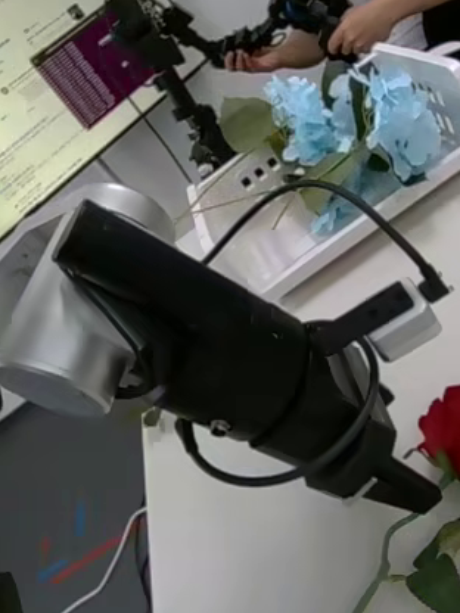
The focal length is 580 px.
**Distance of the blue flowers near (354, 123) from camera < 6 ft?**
yep

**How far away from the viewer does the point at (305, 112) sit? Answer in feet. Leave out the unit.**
2.6

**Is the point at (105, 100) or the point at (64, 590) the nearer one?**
point at (64, 590)

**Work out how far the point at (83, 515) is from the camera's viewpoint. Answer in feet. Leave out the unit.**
6.6

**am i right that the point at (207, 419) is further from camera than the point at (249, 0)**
nope

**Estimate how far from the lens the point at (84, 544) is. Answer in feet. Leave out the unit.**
6.2

